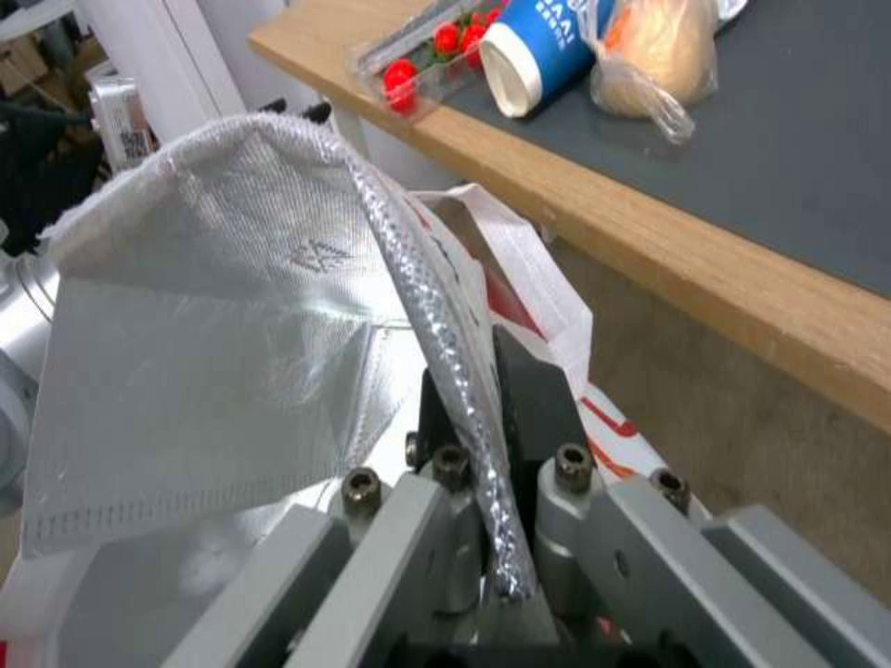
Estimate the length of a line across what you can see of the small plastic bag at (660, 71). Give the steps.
Physical span ~ 8.4 cm
Opposite edges: (592, 71), (716, 71)
Apparent span = 716 - 592 = 124 px
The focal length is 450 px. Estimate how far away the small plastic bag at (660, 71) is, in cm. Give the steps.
Depth = focal length * physical span / apparent span = 450 * 8.4 / 124 = 30.5 cm
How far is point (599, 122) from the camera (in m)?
0.346
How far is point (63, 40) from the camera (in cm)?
289.7
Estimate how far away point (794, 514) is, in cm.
82.5
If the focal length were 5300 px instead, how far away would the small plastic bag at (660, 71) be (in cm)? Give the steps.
Depth = focal length * physical span / apparent span = 5300 * 8.4 / 124 = 359.0 cm
